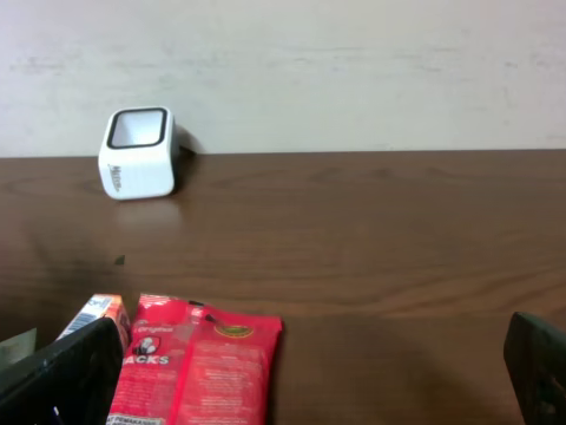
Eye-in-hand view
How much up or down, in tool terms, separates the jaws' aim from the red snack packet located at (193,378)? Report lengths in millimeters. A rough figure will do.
118 mm down
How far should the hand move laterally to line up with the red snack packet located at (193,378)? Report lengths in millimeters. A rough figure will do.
69 mm left
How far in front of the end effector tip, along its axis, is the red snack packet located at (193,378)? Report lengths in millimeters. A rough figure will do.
96 mm
